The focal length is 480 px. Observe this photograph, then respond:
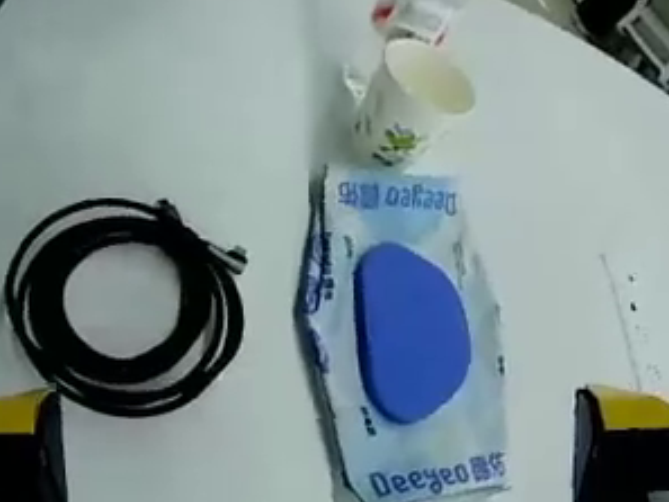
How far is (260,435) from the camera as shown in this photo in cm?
22.9

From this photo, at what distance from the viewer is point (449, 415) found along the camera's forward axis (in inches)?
10.56

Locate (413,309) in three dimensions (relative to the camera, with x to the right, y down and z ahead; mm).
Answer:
(48, 36, 287)

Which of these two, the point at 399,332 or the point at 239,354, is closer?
the point at 239,354

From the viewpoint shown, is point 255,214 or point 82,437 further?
point 255,214

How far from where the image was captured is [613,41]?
8.851ft

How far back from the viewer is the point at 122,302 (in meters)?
0.231

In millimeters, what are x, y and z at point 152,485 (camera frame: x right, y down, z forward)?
(-84, 114, 196)

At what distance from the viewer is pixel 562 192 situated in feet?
1.454

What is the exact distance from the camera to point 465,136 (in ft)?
1.369

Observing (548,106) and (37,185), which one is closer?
(37,185)

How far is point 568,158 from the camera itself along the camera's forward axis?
48.2 centimetres

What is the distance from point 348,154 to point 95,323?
0.698 ft

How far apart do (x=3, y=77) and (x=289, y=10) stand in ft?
0.875

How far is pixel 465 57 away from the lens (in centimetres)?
49.4

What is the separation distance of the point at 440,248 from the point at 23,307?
25.8 cm

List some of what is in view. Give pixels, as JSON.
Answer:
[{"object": "cable", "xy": [125, 302]}]

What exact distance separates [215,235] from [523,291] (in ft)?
0.775
